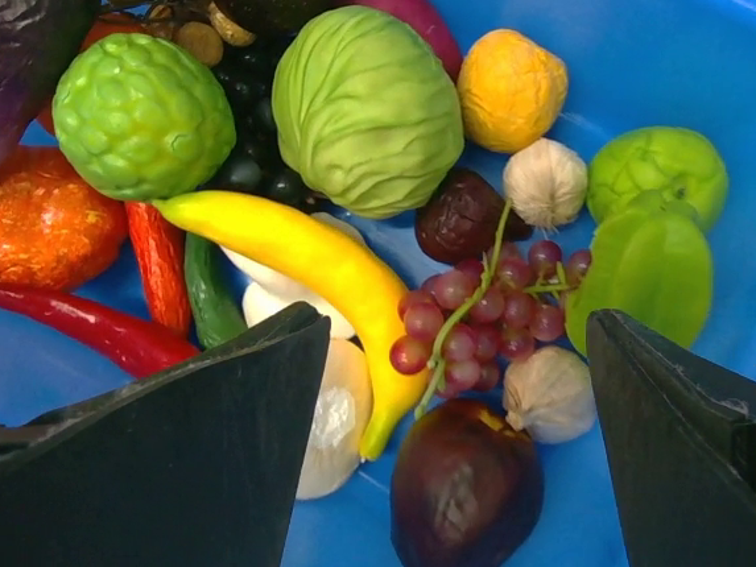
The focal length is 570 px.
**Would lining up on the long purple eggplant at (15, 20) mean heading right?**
no

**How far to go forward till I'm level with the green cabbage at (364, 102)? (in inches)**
4.6 inches

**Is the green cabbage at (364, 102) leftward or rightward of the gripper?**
left

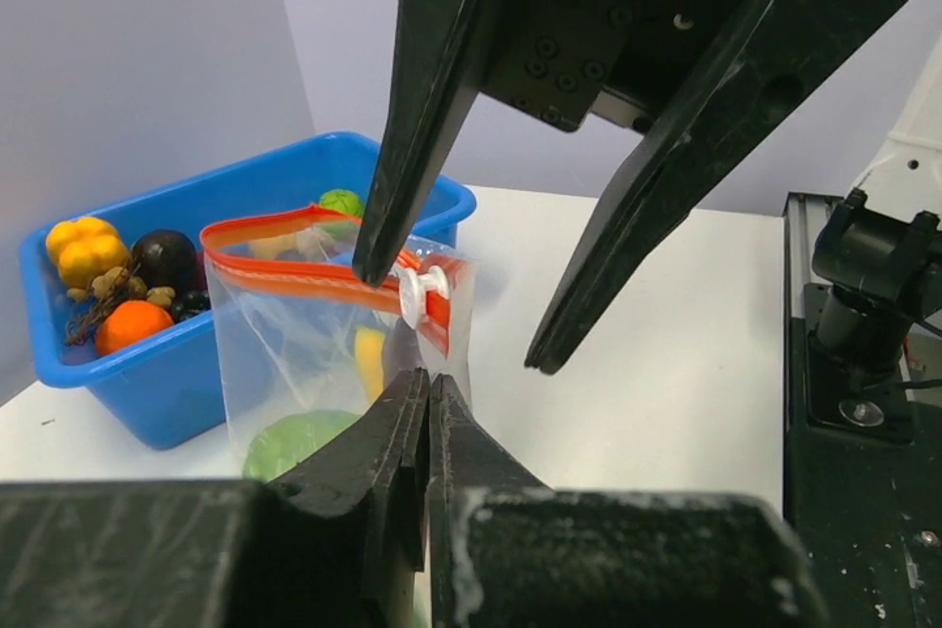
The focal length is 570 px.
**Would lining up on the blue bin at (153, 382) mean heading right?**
no

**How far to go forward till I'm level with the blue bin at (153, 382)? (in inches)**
6.0 inches

